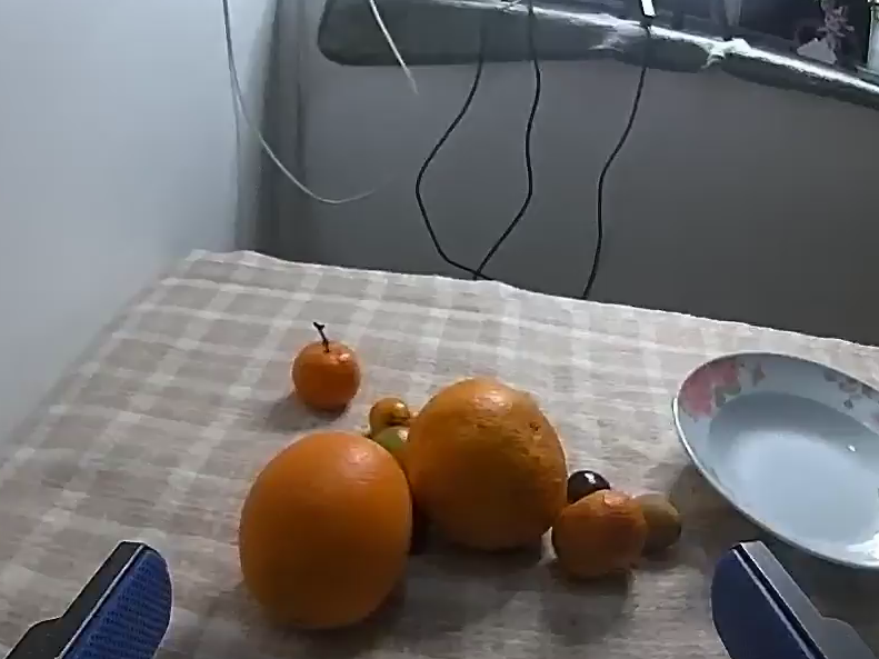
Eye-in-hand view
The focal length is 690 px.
I'm about to grab the small orange fruit at (599, 536). How wide is it? [cm] Reply in plain English.
Answer:
The small orange fruit at (599, 536) measures 3.9 centimeters across.
